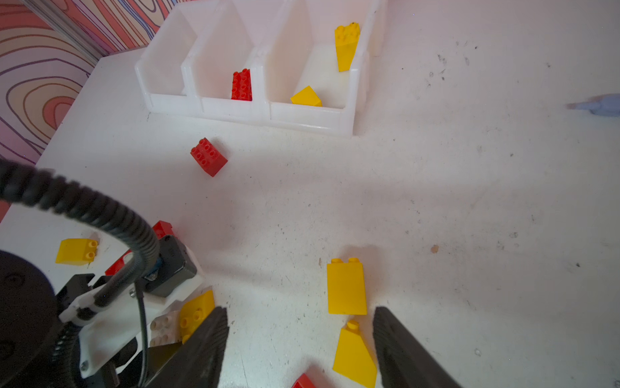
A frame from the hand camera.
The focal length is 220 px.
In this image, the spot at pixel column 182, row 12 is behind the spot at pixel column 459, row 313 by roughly 19.3 cm.
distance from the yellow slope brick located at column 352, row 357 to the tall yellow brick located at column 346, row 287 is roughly 4.9 cm
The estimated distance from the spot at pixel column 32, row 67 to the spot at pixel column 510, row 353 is 97.7 cm.
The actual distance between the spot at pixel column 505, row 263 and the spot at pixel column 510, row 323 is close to 4.4 cm.
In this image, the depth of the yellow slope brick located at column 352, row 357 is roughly 18.4 cm.
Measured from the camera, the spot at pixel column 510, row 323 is 18.9 cm away.
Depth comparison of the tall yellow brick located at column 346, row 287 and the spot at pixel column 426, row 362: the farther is the tall yellow brick located at column 346, row 287.
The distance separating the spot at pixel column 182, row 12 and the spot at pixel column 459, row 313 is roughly 57.3 cm.
